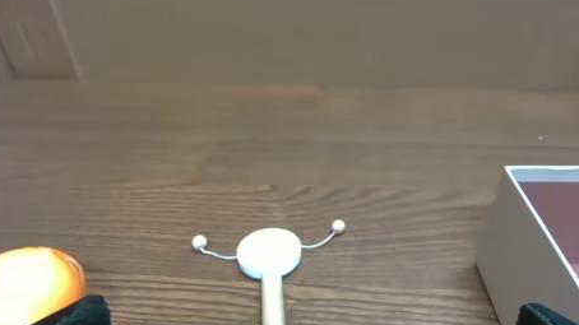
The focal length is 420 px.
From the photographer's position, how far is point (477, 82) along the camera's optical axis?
1.886ft

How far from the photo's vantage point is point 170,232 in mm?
361

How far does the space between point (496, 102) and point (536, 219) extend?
1.204 ft

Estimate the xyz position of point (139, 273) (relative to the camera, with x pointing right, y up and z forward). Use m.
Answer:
(-0.114, -0.085, 0.323)

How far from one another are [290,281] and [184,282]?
0.079 metres

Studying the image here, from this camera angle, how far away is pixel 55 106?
1.936 feet

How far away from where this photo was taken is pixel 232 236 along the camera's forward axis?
0.351 m

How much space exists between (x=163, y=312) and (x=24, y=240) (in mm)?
159

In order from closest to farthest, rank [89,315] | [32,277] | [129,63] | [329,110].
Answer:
[89,315]
[32,277]
[329,110]
[129,63]

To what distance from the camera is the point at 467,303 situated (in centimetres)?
28.0

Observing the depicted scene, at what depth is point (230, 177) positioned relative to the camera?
424 mm

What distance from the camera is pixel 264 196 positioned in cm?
39.5

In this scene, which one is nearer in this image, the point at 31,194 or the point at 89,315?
the point at 89,315

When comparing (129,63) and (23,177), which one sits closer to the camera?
(23,177)

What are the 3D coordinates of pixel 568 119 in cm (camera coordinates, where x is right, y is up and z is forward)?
(34.7, 5.4, 49.3)

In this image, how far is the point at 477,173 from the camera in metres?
0.408

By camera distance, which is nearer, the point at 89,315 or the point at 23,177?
the point at 89,315

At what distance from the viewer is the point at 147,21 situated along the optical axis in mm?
600

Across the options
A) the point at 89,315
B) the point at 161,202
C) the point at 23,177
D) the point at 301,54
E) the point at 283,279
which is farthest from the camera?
the point at 301,54

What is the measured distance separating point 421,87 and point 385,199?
27.1cm

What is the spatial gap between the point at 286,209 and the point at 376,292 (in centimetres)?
11.7

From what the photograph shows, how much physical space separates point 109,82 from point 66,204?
307 mm

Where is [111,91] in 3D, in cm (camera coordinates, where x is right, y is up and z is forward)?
(-25.9, 10.4, 62.5)
